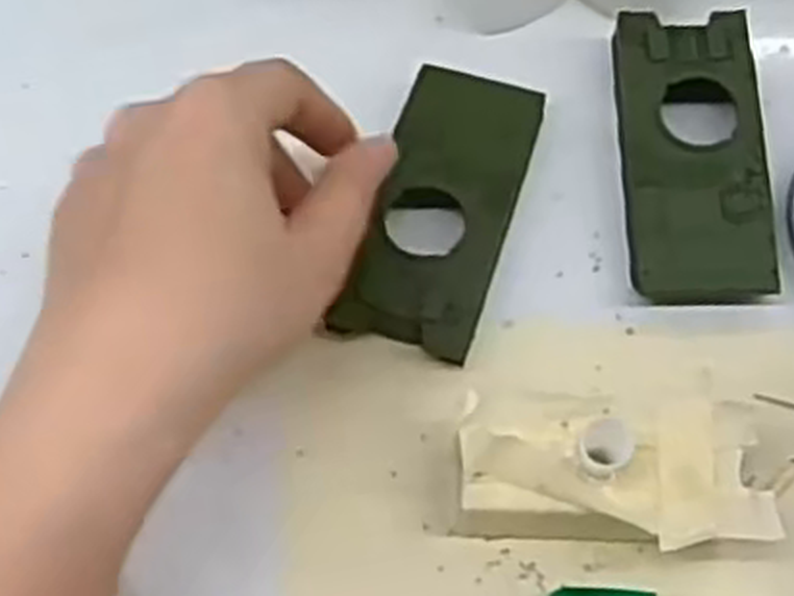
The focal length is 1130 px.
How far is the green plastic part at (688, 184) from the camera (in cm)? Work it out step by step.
Edge pixels: (678, 24), (703, 304)
True span ≈ 9.5 cm
Apparent span = √((703 - 678)² + (304 - 24)²) = 281 px
Distance from the camera = focal length × true span / apparent span = 1130 × 9.5 / 281 = 38.2 cm
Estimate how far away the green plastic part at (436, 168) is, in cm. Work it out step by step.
Edge pixels: (484, 77), (394, 341)
True span ≈ 9.2 cm
Apparent span = √((484 - 394)² + (341 - 77)²) = 279 px
Distance from the camera = focal length × true span / apparent span = 1130 × 9.2 / 279 = 37.3 cm
